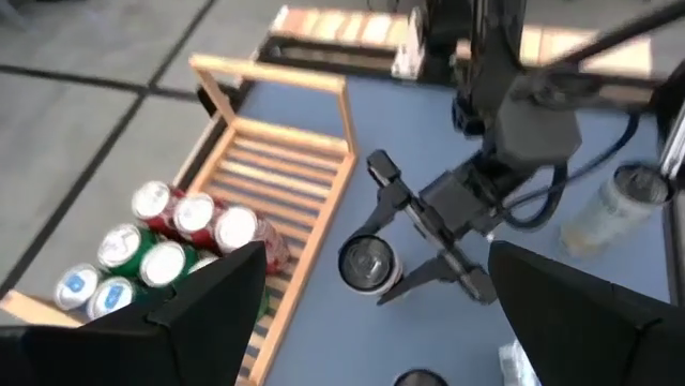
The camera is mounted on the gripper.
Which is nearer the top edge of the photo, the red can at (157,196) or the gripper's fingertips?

the red can at (157,196)

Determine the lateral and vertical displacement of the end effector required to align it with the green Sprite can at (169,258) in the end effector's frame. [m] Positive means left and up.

(0.219, -0.153)

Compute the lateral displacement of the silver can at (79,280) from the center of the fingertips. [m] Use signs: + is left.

0.321

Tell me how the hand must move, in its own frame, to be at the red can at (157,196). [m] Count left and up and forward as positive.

(0.261, -0.101, 0.333)

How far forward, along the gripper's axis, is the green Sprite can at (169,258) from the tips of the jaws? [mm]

261

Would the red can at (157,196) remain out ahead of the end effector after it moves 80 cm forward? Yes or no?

no

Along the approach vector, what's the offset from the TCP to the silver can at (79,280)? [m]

0.245

